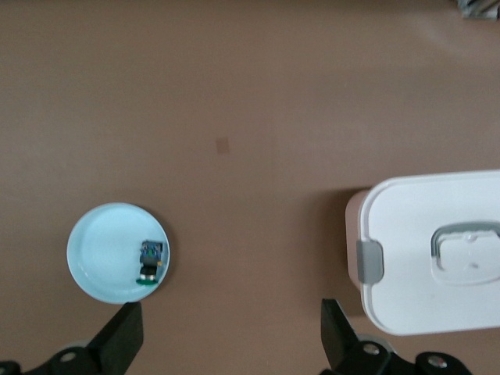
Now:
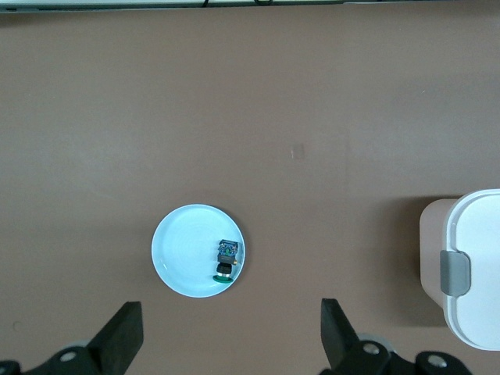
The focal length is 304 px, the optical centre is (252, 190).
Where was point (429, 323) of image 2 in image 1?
[356, 312]
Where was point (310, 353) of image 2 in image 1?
[243, 352]
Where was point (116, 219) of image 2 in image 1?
[27, 223]
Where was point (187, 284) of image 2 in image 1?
[110, 290]
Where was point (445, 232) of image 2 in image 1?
[359, 222]
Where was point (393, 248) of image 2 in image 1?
[321, 240]
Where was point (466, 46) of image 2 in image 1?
[382, 41]
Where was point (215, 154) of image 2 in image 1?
[135, 150]
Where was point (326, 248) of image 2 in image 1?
[254, 244]
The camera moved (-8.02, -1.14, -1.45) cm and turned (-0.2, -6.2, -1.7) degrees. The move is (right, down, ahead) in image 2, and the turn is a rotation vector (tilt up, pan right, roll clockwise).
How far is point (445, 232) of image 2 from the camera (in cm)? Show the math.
Match in image 1: (359, 222)
Lens distortion: small
With the camera's turn undone = (359, 222) rotated by (0.2, 6.2, 1.7) degrees = (396, 226)
Shift in x = 396 - 445 = -49 px
Pixels from centre = 396 - 252 = 144 px
Depth = (focal length * move right - pixels from centre * move ahead) / shift = (304 * (-8.02) - 144 * (-1.45)) / (-49) = (-2438.08 - (-208.8)) / (-49) = -2229.28 / (-49) = 45.5 cm
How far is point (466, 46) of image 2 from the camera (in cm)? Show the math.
Match in image 1: (382, 41)
Lens distortion: small
With the camera's turn undone = (382, 41) rotated by (0.2, 6.2, 1.7) degrees = (428, 36)
Shift in x = 428 - 466 = -38 px
Pixels from centre = 428 - 252 = 176 px
Depth = (focal length * move right - pixels from centre * move ahead) / shift = (304 * (-8.02) - 176 * (-1.45)) / (-38) = (-2438.08 - (-255.2)) / (-38) = -2182.88 / (-38) = 57.4 cm
